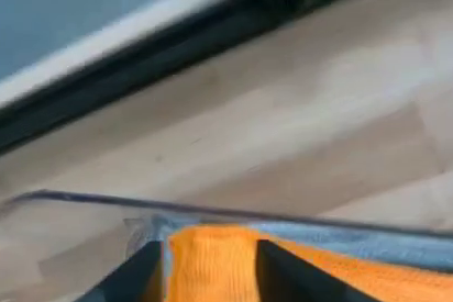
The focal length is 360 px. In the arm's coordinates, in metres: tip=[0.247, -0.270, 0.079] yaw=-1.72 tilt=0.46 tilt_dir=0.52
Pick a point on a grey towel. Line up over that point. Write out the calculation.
Grey towel: at (448, 256)
Spot straight below the gripper: (238, 234)
Error right in the image ≈ 0.094 m
Error up in the image ≈ -0.010 m
Image right, in the arm's axes = (cos(yaw), sin(yaw)) = (cos(-1.72), sin(-1.72)) = (-0.149, -0.989)
Image up, in the arm's axes = (-sin(yaw), cos(yaw)) = (0.989, -0.149)
Move = error right × image right + error up × image up = 0.094 × (-0.149, -0.989) + (-0.010) × (0.989, -0.149) = (-0.024, -0.091) m
New position = tip + move = (0.247, -0.270) + (-0.024, -0.091) = (0.223, -0.361) m
Distance to move = √((-0.024)² + (-0.091)²) = 0.094 m
Lined up before the move (within 0.02 m)? 0.094 ≥ 0.02, so no
